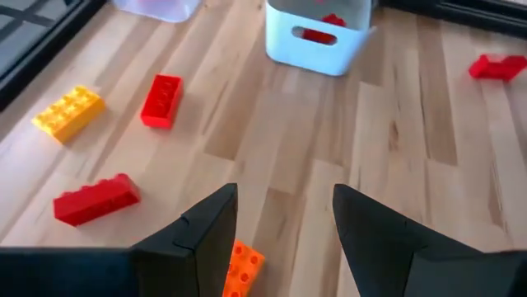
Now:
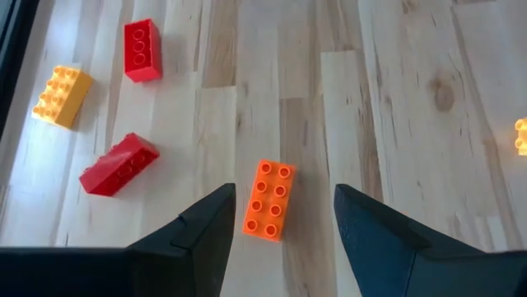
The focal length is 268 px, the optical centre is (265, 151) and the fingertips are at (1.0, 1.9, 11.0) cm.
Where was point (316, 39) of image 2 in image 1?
[314, 146]
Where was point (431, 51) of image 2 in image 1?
[403, 190]
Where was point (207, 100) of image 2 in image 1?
[204, 165]
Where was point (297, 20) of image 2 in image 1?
[303, 124]
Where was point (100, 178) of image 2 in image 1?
[75, 207]
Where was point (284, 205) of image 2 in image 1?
[244, 294]
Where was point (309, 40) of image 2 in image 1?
[308, 145]
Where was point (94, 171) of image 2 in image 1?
[73, 198]
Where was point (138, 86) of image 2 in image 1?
[146, 129]
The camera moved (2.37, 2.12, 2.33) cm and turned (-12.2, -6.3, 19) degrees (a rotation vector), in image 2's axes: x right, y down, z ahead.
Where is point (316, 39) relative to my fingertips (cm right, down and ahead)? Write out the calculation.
Same point in image 1: (314, 146)
Lens distortion: small
With the camera's turn undone = (314, 146) rotated by (12.2, 6.3, -19) degrees = (333, 66)
Disparity in y = 66 − 39 = 27 px
Pixels from centre = 66 − 151 = -85 px
Depth = (focal length × move down − pixels from centre × move ahead) / disparity = (268 × 2.12 − (-85) × 2.33) / 27 = (568.16 − (-198.05)) / 27 = 766.21 / 27 = 28.4 cm
Right of the camera = (x − centre x) × depth / focal length = (316 − 265) × 28.4 / 268 = 5.4 cm
Down from the camera = (y − centre y) × depth / focal length = (39 − 151) × 28.4 / 268 = -11.9 cm
Offset = (right, down, depth) − fingertips = (5.4, -11.9, 28.4) − (1.0, 1.9, 11.0) = (4.4, -13.8, 17.4) cm
Between the fingers? no
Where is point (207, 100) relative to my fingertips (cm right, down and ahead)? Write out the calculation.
Same point in image 1: (204, 165)
Lens distortion: small
With the camera's turn undone = (204, 165) rotated by (12.2, 6.3, -19) degrees = (232, 123)
Disparity in x = 232 − 207 = 25 px
Pixels from centre = 232 − 265 = -33 px
Depth = (focal length × move right − pixels from centre × move ahead) / disparity = (268 × 2.37 − (-33) × 2.33) / 25 = (635.16 − (-76.89)) / 25 = 712.05 / 25 = 28.5 cm
Right of the camera = (x − centre x) × depth / focal length = (207 − 265) × 28.5 / 268 = -6.2 cm
Down from the camera = (y − centre y) × depth / focal length = (100 − 151) × 28.5 / 268 = -5.4 cm
Offset = (right, down, depth) − fingertips = (-6.2, -5.4, 28.5) − (1.0, 1.9, 11.0) = (-7.2, -7.3, 17.5) cm
Between the fingers? no
